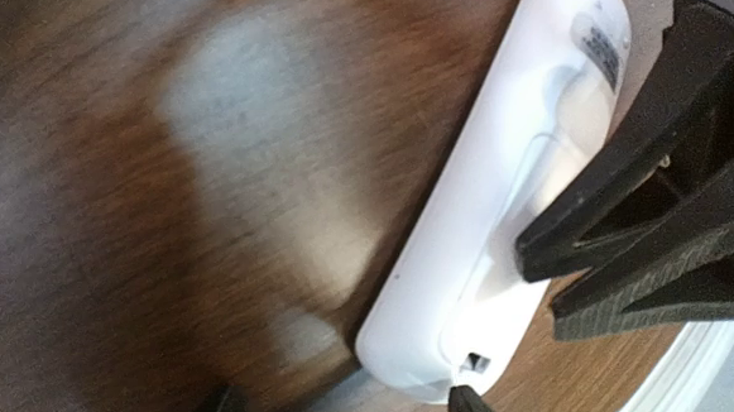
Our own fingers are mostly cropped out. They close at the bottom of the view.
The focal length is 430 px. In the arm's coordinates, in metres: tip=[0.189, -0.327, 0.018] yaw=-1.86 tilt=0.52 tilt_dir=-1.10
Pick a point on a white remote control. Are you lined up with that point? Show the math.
White remote control: pixel (449, 319)
Going straight down, the gripper lands at: (326, 382)
Error right in the image: about 0.023 m
Error up in the image: about 0.022 m
Image right, in the arm's axes = (cos(yaw), sin(yaw)) = (cos(-1.86), sin(-1.86)) = (-0.285, -0.958)
Image up, in the arm's axes = (-sin(yaw), cos(yaw)) = (0.958, -0.285)
Move = error right * image right + error up * image up = 0.023 * (-0.285, -0.958) + 0.022 * (0.958, -0.285) = (0.015, -0.028) m
Goal = tip + move = (0.189, -0.327) + (0.015, -0.028) = (0.204, -0.355) m
Distance to move = sqrt(0.015^2 + (-0.028)^2) = 0.032 m
Lined up (within 0.02 m)? 0.032 >= 0.02, so no
